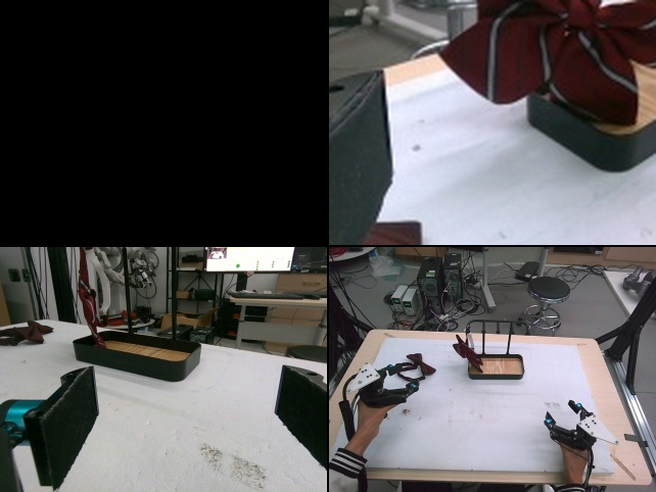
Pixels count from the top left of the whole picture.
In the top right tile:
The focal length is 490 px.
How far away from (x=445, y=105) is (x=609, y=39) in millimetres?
151

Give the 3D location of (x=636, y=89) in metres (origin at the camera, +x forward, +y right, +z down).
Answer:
(0.322, 0.096, -0.022)

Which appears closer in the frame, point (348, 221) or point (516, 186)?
point (348, 221)

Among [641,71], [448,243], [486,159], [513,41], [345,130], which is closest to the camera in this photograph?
[345,130]

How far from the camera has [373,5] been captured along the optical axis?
2.303m

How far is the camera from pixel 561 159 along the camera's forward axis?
332mm

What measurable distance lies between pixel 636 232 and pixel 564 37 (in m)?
0.122

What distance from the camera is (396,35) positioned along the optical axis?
2.082 m

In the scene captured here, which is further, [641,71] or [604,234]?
[641,71]

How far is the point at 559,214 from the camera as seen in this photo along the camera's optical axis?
0.287m

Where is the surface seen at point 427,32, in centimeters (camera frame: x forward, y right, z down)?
(196.5, -25.7, -36.1)

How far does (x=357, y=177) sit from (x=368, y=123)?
10 mm

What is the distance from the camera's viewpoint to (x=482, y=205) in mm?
294

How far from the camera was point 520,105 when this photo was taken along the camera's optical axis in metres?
0.391

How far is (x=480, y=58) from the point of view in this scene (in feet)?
1.034

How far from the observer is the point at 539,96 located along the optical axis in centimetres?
34.3

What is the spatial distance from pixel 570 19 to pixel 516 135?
103 millimetres
